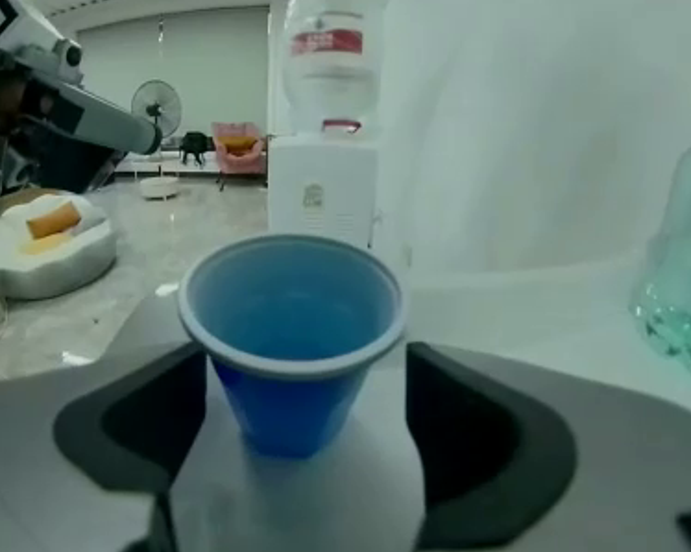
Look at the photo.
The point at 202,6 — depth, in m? I'd say 2.358 m.
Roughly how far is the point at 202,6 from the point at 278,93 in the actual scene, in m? Close to 1.764 m.
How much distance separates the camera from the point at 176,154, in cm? It's roughly 329.0 cm from the lens.
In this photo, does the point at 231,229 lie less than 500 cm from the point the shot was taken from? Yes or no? yes
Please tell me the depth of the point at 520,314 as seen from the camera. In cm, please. Looks like 19.8 cm.
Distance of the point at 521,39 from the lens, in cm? 41.1 cm from the camera.
